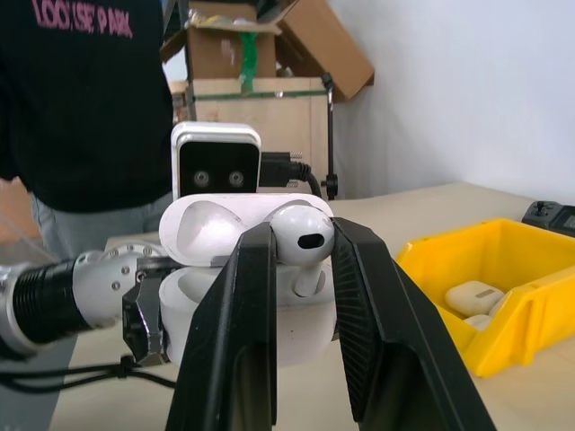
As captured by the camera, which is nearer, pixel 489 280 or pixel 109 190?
pixel 489 280

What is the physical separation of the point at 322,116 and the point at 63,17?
69.6cm

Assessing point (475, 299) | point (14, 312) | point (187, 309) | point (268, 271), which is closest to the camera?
point (268, 271)

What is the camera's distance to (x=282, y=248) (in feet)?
0.316

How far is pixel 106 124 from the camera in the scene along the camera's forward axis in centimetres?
84.6

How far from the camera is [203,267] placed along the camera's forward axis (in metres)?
0.111

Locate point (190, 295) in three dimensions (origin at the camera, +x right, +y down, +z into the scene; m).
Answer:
(-0.026, 0.023, 0.100)

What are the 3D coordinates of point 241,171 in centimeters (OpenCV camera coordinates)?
(-2.2, -2.3, 19.0)

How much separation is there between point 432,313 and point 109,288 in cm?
23.0

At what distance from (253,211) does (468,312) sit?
33.8 centimetres

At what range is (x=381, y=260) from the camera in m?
0.074

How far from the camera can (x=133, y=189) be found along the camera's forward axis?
35.13 inches

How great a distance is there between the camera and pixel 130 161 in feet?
2.866

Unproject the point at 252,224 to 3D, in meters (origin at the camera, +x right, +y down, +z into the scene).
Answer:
(-0.009, 0.003, 0.115)

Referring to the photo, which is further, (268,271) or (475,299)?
(475,299)

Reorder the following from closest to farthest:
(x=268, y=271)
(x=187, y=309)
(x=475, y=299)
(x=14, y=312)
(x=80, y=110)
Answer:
(x=268, y=271), (x=187, y=309), (x=14, y=312), (x=475, y=299), (x=80, y=110)

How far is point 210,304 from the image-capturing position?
0.067 m

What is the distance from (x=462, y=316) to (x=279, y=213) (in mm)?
355

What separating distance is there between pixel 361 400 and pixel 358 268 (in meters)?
0.025

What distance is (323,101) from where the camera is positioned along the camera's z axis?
1.072 m

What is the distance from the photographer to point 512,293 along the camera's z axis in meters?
0.270

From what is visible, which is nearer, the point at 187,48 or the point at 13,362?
the point at 13,362

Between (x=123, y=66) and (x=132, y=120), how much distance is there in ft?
0.416
